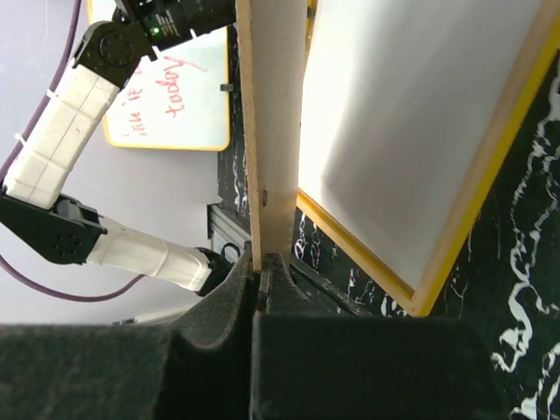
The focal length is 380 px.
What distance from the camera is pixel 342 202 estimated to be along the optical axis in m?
0.520

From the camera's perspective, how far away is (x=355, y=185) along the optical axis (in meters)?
0.494

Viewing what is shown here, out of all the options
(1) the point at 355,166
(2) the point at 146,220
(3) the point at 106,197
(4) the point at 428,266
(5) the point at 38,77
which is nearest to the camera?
(4) the point at 428,266

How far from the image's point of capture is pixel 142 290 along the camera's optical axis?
967 mm

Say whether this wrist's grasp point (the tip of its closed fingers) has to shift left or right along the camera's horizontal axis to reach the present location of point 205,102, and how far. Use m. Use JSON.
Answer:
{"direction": "left", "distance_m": 0.143}

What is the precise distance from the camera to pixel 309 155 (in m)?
0.574

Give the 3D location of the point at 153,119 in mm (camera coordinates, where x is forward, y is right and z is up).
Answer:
(791, -263, 188)

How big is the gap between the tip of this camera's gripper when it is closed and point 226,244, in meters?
0.778

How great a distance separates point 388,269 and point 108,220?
0.394m

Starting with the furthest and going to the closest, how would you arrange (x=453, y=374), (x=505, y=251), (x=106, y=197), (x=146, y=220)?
1. (x=146, y=220)
2. (x=106, y=197)
3. (x=505, y=251)
4. (x=453, y=374)

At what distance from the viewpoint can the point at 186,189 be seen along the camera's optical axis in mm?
947

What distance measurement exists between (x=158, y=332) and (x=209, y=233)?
99.8cm

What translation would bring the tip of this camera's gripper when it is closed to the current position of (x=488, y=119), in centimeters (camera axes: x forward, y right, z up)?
(18.1, 19.0, 9.8)

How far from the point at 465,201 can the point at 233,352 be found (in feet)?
1.127

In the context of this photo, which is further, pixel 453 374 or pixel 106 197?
pixel 106 197

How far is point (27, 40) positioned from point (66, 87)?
409mm

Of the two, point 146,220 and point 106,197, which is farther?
point 146,220

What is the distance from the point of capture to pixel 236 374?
0.235 ft

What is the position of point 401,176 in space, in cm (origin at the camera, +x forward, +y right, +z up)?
(42.4, 13.6, 3.8)

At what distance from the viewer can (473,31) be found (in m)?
0.331

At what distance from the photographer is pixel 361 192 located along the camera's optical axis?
48.5cm

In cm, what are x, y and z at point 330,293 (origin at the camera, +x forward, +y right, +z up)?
(57.1, 7.6, -12.6)

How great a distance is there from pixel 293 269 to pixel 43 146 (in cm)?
41.0

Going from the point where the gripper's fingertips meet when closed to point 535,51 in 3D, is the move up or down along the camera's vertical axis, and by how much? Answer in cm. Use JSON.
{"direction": "up", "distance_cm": 14.2}

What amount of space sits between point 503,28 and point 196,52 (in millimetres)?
572

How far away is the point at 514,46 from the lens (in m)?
0.304

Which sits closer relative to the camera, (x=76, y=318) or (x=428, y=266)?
(x=428, y=266)
